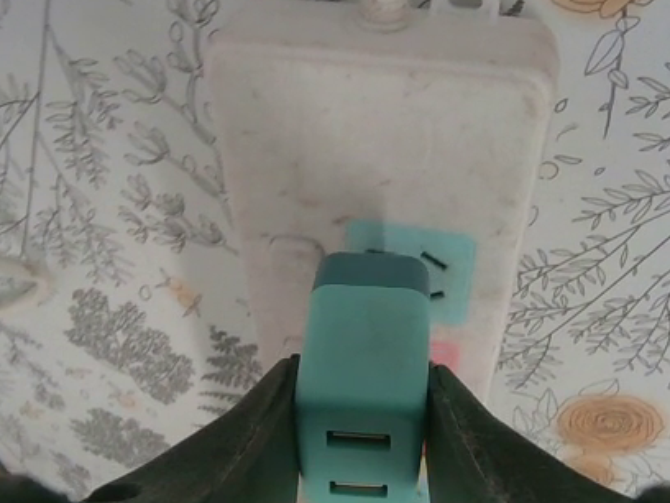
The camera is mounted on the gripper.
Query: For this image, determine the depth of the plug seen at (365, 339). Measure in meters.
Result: 0.132
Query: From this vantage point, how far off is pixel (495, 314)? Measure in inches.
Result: 6.6
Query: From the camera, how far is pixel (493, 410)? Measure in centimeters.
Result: 25.5
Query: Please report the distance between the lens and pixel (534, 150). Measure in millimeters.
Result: 134
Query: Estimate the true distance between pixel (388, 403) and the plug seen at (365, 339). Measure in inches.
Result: 0.6
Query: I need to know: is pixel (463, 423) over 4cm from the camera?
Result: yes
